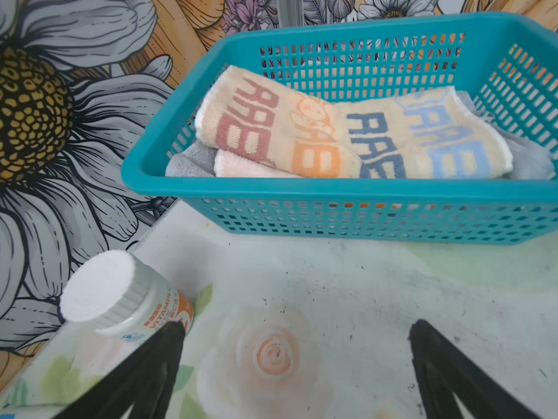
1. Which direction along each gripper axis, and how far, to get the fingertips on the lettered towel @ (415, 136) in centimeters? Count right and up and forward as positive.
[+11.9, +3.8, +17.0]
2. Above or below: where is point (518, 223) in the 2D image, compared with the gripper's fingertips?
above
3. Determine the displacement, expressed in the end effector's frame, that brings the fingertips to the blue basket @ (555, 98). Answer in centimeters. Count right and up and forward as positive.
[+22.2, +7.2, +15.0]
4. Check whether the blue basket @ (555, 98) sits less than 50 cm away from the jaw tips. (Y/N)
Y
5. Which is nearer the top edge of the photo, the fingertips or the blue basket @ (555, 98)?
the blue basket @ (555, 98)
